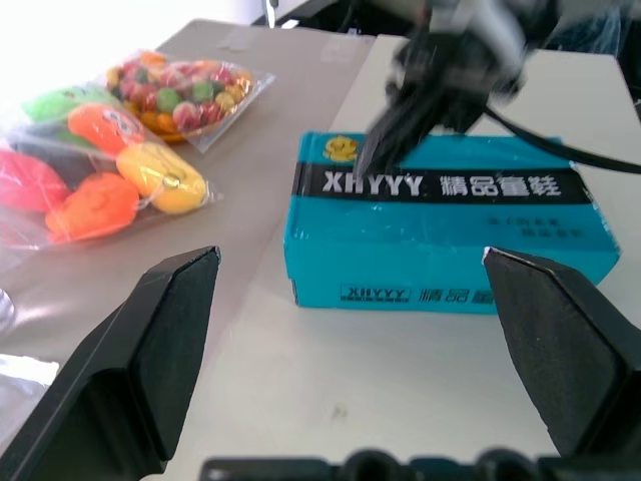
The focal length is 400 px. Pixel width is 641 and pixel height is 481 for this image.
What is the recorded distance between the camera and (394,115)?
237 mm

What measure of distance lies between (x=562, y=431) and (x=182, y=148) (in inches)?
17.73

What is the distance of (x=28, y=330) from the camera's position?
1.039ft

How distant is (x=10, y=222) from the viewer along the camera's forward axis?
30.6 cm

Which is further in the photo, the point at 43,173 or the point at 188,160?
the point at 188,160

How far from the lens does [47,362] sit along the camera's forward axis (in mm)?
293

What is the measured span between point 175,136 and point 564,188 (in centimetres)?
37.7

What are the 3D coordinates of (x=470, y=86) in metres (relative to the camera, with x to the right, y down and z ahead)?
(0.084, -0.087, 0.218)

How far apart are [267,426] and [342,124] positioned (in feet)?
1.159

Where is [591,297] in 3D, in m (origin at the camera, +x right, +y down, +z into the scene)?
(0.049, 0.010, 0.069)

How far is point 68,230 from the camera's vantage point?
323mm

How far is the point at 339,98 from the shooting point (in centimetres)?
52.1

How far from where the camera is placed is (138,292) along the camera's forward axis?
73 millimetres

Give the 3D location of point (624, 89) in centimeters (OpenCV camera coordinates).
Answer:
(39.4, -19.8, 49.9)

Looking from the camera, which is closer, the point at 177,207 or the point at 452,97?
the point at 452,97

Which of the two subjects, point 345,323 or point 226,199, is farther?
point 226,199

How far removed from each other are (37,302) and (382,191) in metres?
0.307

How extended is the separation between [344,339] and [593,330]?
23.8cm

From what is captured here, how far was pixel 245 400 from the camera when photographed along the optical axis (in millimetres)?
271

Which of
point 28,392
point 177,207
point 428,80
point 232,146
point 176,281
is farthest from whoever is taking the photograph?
point 232,146

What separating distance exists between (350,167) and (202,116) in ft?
0.726

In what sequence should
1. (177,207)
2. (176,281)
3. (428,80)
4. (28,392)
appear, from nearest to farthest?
1. (176,281)
2. (428,80)
3. (28,392)
4. (177,207)

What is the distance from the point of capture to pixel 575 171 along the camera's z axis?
28.5 centimetres
